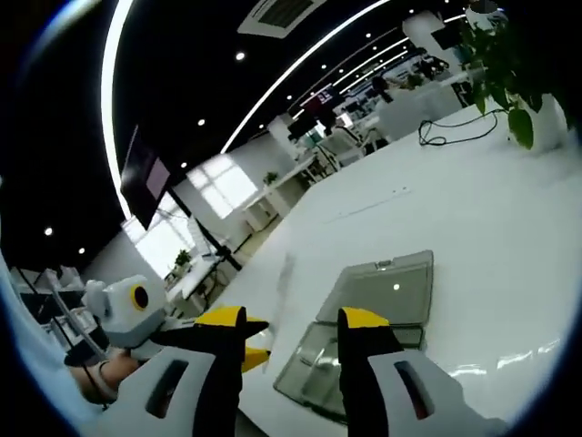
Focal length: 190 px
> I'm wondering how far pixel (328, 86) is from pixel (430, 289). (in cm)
280.7 centimetres
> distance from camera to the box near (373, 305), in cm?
22.6 centimetres
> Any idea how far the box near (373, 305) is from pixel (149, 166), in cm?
98.6 centimetres
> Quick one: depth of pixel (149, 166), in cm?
69.8 centimetres
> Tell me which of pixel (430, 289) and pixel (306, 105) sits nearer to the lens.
Pixel (430, 289)
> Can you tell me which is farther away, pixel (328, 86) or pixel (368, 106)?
Pixel (368, 106)
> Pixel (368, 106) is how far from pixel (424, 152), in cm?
574.3 centimetres
